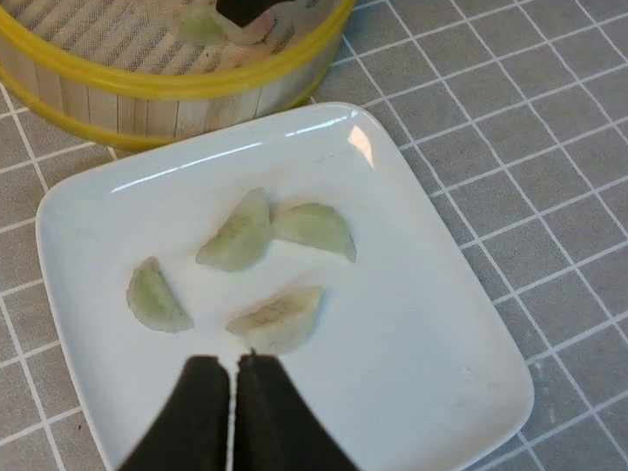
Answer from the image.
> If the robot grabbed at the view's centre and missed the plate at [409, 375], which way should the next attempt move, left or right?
right
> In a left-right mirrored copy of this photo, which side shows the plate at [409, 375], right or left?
left
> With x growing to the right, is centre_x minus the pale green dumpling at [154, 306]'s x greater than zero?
yes
